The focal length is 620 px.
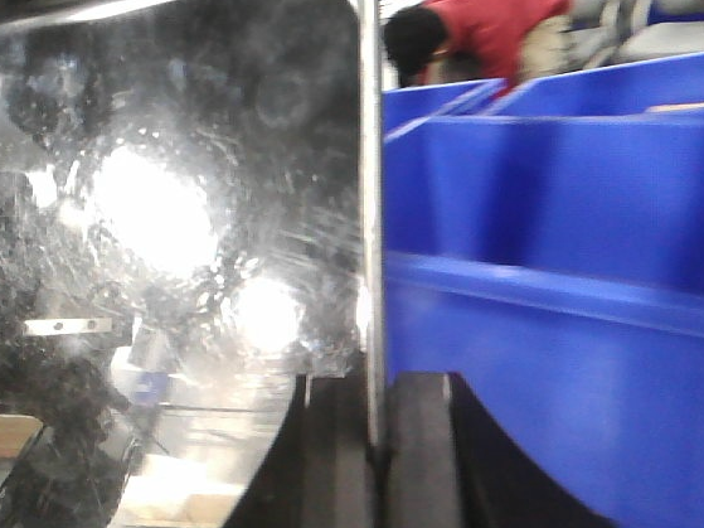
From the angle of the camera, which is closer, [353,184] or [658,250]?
[353,184]

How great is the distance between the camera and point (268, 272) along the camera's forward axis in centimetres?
16.8

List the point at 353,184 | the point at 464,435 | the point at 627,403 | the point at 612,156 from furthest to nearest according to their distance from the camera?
1. the point at 612,156
2. the point at 627,403
3. the point at 353,184
4. the point at 464,435

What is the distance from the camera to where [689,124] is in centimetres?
54.8

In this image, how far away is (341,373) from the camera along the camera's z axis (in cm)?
16.0

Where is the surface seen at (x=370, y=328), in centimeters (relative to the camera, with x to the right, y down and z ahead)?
(0.4, 1.2, 11.6)

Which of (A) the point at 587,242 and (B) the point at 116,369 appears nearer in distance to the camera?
(B) the point at 116,369

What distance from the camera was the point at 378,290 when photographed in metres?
0.121

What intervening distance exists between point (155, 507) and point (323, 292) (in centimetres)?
7.6

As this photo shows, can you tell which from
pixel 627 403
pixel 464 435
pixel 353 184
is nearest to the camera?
pixel 464 435

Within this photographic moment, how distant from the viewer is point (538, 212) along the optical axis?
0.679 meters

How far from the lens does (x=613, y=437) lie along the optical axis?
39.0cm

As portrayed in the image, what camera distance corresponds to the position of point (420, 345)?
1.473 ft

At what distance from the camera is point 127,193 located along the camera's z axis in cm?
18.0

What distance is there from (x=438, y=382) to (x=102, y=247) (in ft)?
0.383

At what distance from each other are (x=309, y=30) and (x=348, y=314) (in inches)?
3.05

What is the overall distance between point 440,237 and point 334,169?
0.606m

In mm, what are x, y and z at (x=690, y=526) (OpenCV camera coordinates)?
(212, 164, 387)

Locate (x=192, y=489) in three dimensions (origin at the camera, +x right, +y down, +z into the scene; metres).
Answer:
(-0.043, 0.061, 0.172)

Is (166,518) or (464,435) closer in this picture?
(464,435)

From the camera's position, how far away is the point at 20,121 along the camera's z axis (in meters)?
0.191

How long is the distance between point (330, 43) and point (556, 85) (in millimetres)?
679

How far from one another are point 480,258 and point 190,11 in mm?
603
